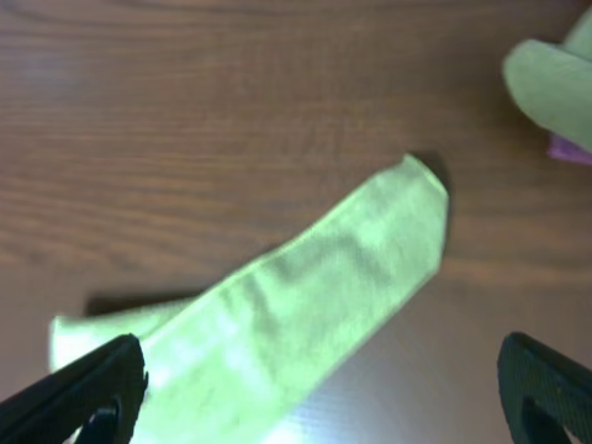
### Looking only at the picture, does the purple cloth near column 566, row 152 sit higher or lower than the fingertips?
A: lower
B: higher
B

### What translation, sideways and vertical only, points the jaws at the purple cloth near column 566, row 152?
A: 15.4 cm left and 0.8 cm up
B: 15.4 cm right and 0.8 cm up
B

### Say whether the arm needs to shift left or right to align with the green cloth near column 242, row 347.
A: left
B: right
A

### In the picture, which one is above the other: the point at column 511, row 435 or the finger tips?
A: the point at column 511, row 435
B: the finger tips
B

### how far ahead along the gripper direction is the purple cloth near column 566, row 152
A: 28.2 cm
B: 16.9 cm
B

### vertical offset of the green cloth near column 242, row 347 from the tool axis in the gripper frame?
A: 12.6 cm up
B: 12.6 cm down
B

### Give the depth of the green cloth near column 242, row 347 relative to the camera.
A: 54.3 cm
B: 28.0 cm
B

